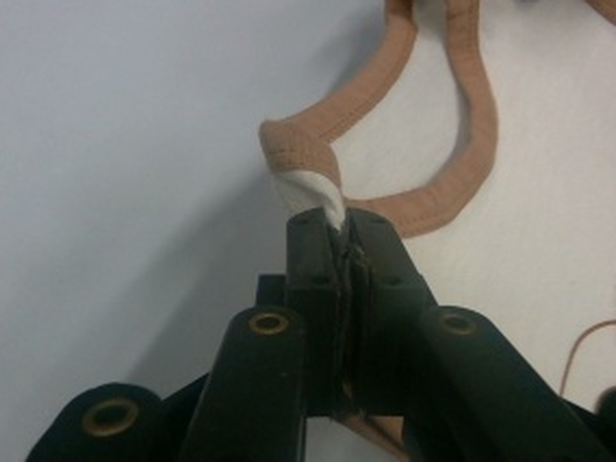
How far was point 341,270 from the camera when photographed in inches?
3.70

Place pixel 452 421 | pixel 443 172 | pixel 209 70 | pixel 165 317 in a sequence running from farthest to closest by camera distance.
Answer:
pixel 209 70 > pixel 443 172 > pixel 165 317 > pixel 452 421

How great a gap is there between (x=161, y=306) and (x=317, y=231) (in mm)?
73

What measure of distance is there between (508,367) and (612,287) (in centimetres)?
13.1

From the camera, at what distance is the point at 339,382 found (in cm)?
8.5

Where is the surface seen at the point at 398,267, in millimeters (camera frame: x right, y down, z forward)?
(16, 7, 87)

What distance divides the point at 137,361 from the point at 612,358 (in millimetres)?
153

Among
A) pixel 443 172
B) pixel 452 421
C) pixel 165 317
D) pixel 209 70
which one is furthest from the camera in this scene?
pixel 209 70

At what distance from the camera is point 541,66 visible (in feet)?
0.67

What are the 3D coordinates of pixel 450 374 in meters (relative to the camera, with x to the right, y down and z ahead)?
(0.019, 0.019, 0.063)

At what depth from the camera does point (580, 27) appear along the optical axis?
0.22 meters

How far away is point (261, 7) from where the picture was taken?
217 mm

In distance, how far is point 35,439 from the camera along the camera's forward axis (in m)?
0.13

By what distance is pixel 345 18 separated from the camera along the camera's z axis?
0.721ft

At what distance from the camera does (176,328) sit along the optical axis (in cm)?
14.6

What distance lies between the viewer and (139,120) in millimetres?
181

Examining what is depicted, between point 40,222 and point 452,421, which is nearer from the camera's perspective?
point 452,421

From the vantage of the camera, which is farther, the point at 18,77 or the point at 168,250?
the point at 18,77

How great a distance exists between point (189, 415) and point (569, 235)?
0.16 metres

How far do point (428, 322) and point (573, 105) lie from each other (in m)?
0.17

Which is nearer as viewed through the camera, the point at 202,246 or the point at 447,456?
the point at 447,456

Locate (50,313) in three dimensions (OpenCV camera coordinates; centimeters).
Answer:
(-8.1, 2.6, 14.4)

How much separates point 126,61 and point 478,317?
0.584ft
